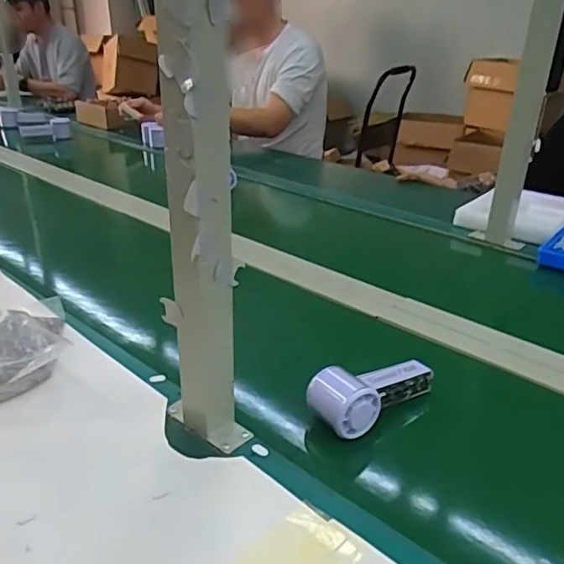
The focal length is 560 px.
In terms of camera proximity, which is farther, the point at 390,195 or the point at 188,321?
the point at 390,195

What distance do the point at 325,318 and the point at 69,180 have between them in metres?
0.833

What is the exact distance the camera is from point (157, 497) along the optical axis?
48.9cm

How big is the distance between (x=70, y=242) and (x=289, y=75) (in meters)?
0.895

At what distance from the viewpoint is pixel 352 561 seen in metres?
0.433

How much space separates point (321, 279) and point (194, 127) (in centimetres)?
54.3

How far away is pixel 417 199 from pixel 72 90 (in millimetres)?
1830

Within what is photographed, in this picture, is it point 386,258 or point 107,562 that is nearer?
point 107,562

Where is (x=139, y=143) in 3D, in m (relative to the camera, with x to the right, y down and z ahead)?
(-0.465, -0.451, 1.848)

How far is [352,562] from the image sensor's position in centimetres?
43.2

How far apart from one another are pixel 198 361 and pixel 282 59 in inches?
60.83

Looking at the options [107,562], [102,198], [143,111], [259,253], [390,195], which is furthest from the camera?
[143,111]

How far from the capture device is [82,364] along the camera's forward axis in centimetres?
65.5

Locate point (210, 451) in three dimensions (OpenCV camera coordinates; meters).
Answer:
(-0.070, 0.164, 0.540)

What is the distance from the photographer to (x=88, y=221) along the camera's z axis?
4.805 ft

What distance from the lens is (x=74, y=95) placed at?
101.58 inches

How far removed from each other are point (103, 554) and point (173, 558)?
0.183ft

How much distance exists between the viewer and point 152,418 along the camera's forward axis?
1.902 ft

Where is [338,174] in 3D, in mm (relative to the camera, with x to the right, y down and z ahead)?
(175, -330, 1740)

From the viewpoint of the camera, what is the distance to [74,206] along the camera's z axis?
4.721 feet

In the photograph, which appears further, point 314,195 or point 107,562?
point 314,195

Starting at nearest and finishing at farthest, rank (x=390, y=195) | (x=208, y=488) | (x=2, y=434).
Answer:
(x=208, y=488), (x=2, y=434), (x=390, y=195)

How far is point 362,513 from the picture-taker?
0.527m
